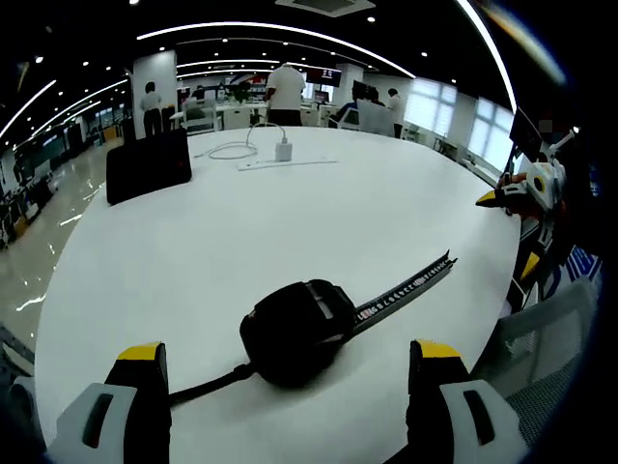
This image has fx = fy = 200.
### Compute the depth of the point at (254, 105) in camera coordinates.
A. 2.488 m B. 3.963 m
A. 2.488 m

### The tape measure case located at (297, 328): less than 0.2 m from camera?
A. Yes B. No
A. Yes

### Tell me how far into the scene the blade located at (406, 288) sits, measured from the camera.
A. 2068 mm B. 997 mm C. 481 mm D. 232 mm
D. 232 mm

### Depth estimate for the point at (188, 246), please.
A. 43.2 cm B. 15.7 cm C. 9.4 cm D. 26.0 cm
D. 26.0 cm

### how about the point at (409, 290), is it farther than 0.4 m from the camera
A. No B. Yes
A. No

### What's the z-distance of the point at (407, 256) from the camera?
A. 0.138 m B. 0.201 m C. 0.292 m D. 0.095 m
C. 0.292 m

